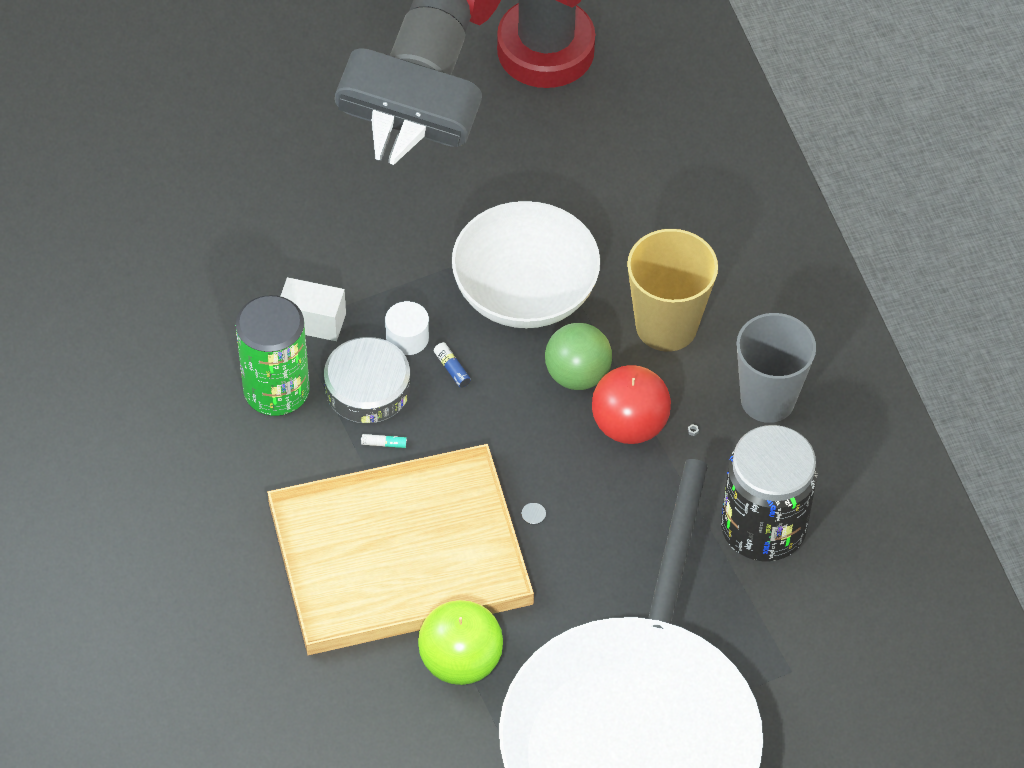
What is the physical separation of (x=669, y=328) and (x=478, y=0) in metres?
0.384

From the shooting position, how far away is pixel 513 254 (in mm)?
2983

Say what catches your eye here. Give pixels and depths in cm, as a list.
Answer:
- jar [769,493]: 269.1 cm
- battery [452,365]: 289.7 cm

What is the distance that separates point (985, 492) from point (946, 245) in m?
0.403

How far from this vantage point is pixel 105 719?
2.692 meters

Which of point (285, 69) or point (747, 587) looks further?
point (285, 69)

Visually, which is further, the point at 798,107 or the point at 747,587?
the point at 798,107

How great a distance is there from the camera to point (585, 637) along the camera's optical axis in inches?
106.50

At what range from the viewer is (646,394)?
2815 millimetres

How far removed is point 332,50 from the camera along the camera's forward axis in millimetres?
3138

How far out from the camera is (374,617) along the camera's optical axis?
2.751 m

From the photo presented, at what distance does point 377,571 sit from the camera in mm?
2778

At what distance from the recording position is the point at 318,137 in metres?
3.072

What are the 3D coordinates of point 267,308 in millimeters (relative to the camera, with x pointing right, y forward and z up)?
(-236, 2801, 73)

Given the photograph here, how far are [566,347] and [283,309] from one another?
281 millimetres

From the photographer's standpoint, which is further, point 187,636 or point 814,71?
point 814,71

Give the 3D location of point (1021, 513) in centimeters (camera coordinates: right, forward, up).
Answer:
(66.8, 380.4, -17.0)

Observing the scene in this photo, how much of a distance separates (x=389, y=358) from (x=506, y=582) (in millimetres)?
265
